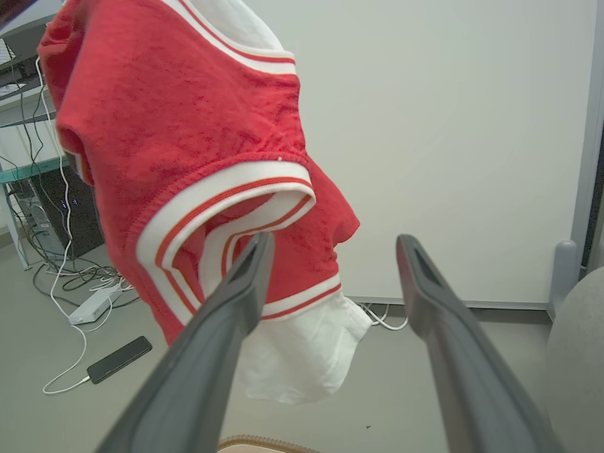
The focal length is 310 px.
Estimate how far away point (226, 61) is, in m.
0.154
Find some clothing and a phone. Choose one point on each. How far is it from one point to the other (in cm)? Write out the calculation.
Clothing: at (175, 93), depth ≈ 13.9 cm
Phone: at (121, 358), depth ≈ 87.8 cm
Offset across the image ≈ 69.8 cm
Depth offset = 87.8 − 13.9 = 73.9 cm
Distance = √(offset across the image² + depth offset²) = √(69.8² + 73.9²) = 101.7 cm
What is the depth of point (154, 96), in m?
0.135
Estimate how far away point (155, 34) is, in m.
0.133
